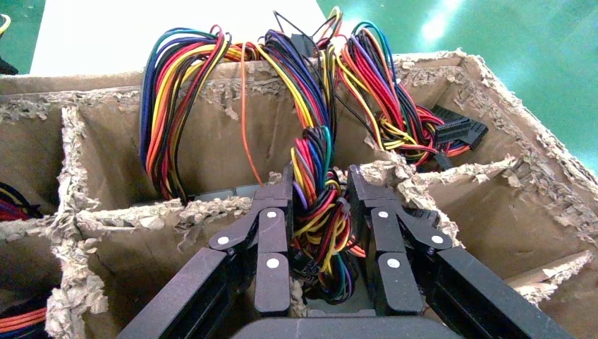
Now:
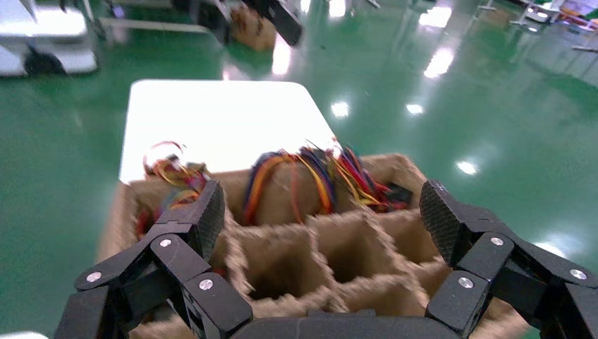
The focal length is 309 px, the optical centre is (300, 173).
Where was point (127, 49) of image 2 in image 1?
out of view
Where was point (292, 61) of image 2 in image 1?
out of view
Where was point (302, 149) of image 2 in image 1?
[268, 33]
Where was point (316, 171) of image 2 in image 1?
[295, 78]
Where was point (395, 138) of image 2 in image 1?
hidden
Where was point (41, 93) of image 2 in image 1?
out of view
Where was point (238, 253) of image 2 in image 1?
[72, 283]
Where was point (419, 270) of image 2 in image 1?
hidden
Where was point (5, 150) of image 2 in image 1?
out of view
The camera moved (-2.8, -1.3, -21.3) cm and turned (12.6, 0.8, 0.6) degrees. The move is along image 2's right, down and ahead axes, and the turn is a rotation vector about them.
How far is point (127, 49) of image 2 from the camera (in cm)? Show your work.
Match in image 1: out of view, so can't triangulate
Depth ~ 224.2 cm
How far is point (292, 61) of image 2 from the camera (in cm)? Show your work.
Match in image 1: out of view, so can't triangulate
Depth ~ 253.5 cm
